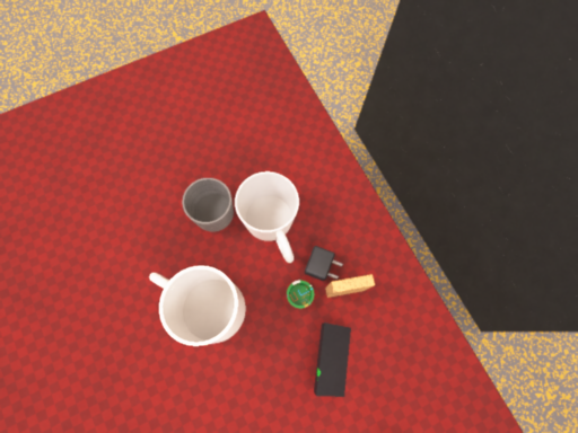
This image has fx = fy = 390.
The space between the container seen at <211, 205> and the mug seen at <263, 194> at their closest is 10 millimetres.
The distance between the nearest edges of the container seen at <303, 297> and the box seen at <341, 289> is 19 millimetres.
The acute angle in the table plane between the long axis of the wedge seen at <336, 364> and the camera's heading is 5°.
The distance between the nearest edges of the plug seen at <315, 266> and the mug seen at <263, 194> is 22 millimetres.
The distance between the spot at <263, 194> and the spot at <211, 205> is 78 millimetres.
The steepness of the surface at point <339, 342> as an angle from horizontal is 44°.
